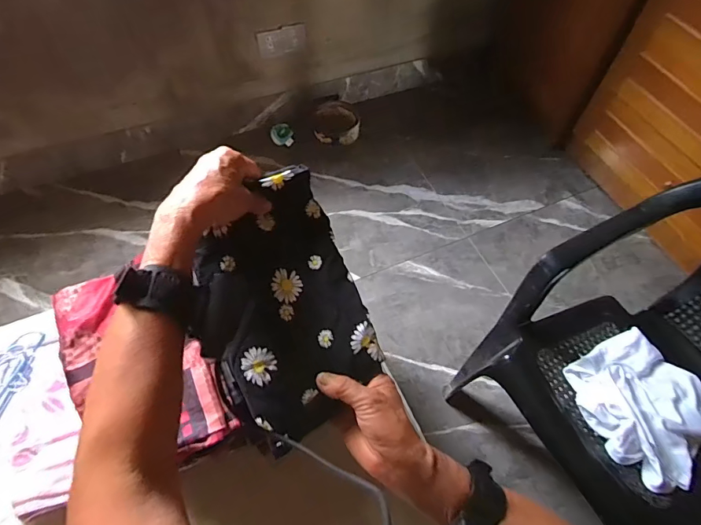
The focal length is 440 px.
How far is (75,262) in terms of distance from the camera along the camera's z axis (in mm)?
1475

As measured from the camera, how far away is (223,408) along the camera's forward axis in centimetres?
51.6

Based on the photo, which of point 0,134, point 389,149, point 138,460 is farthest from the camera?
point 389,149

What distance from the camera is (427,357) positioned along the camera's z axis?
4.396ft

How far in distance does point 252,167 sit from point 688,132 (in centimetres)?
193.1

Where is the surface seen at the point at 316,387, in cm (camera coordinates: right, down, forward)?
(-3.2, 12.0, 42.3)

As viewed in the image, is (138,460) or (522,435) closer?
(138,460)

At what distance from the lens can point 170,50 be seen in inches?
59.29

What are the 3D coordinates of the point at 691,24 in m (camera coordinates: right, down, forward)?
(1.382, -0.965, 1.721)

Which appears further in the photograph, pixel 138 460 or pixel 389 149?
pixel 389 149

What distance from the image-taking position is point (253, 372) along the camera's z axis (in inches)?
16.65

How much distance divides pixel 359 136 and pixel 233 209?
161.5 cm

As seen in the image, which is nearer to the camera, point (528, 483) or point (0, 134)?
point (528, 483)

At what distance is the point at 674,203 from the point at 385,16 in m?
1.49

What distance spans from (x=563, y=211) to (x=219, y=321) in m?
1.99

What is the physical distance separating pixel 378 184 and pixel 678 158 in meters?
1.22

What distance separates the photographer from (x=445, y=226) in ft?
5.65

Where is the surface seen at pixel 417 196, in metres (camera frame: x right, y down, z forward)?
(0.276, -0.270, 1.793)

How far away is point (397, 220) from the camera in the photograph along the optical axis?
1.69 m

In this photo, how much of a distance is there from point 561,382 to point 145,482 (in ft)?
2.67

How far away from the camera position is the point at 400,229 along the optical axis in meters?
1.65

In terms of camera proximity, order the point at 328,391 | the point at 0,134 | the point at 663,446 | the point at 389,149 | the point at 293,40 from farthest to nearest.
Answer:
the point at 389,149 → the point at 293,40 → the point at 0,134 → the point at 663,446 → the point at 328,391

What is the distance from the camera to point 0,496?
2.169 ft
